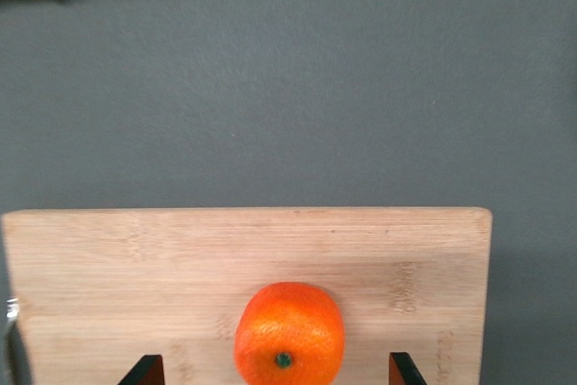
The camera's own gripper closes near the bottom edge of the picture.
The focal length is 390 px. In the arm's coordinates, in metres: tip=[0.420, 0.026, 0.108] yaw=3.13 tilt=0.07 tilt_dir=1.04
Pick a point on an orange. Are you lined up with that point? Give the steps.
Orange: pixel (288, 340)
Going straight down, the gripper lands at: (286, 332)
Gap right in the picture ≈ 0.001 m
Gap up in the picture ≈ -0.005 m
Picture right, in the arm's axes = (cos(yaw), sin(yaw)) = (cos(3.13), sin(3.13)) = (-1.000, 0.012)
Picture up, in the arm's axes = (-sin(yaw), cos(yaw)) = (-0.012, -1.000)
Move = gap right × picture right + gap up × picture up = 0.001 × (-1.000, 0.012) + (-0.005) × (-0.012, -1.000) = (-0.001, 0.005) m
New position = tip + move = (0.420, 0.026) + (-0.001, 0.005) = (0.419, 0.031) m
Length of the move = √((-0.001)² + 0.005²) = 0.005 m
Lined up (within 0.02 m)? 0.005 < 0.02, so yes
